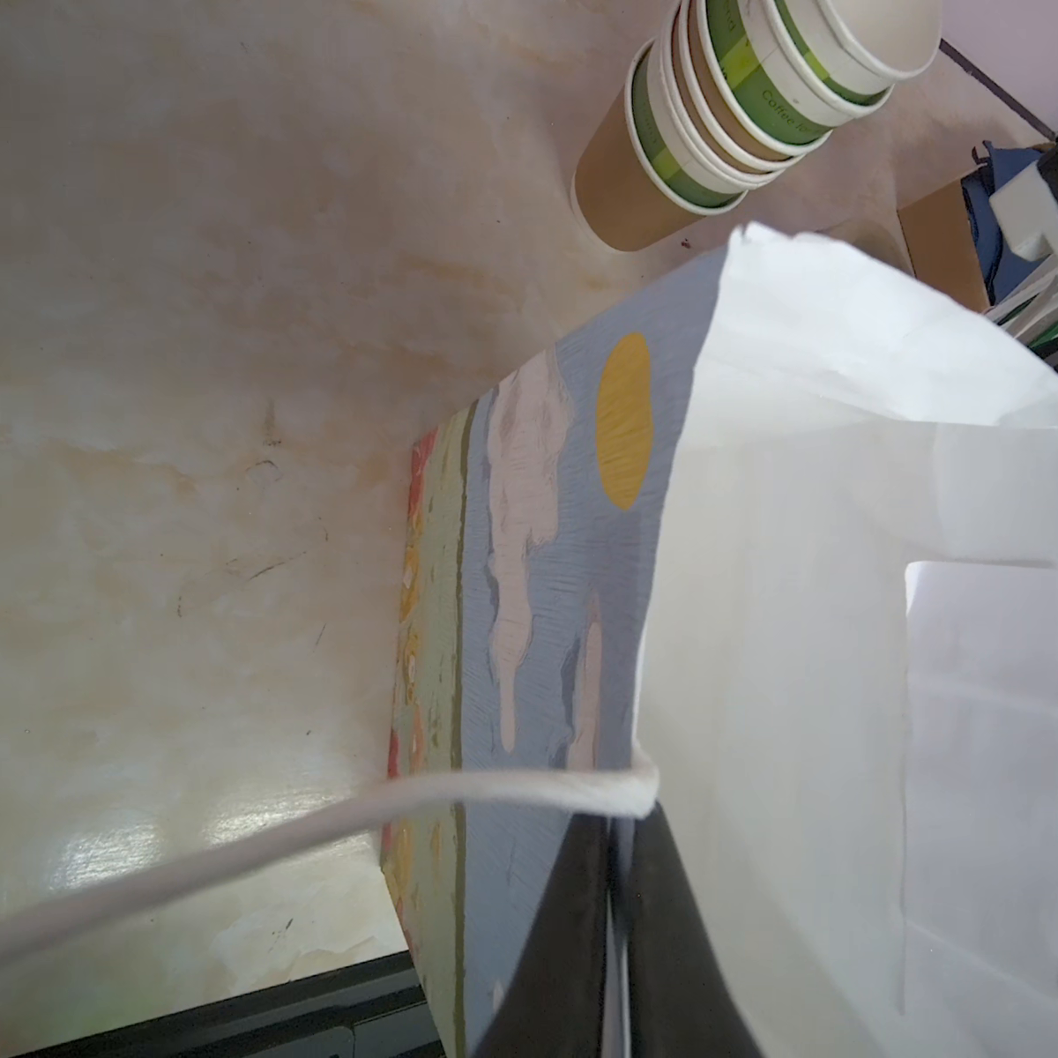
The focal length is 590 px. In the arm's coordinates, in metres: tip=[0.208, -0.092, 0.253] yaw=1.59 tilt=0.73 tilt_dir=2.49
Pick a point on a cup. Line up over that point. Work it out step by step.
Cup: at (630, 207)
Spot straight below the gripper: (377, 648)
Offset right in the picture ≈ 0.119 m
Offset up in the picture ≈ 0.227 m
Picture right, in the arm's axes = (cos(yaw), sin(yaw)) = (cos(1.59), sin(1.59)) = (-0.019, 1.000)
Picture up, in the arm's axes = (-sin(yaw), cos(yaw)) = (-1.000, -0.019)
Move = offset right * picture right + offset up * picture up = 0.119 * (-0.019, 1.000) + 0.227 * (-1.000, -0.019) = (-0.229, 0.115) m
Target = tip + move = (0.208, -0.092) + (-0.229, 0.115) = (-0.021, 0.023) m
Length of the move = sqrt((-0.229)^2 + 0.115^2) = 0.256 m
Lined up already (within 0.02 m)? 0.256 >= 0.02, so no
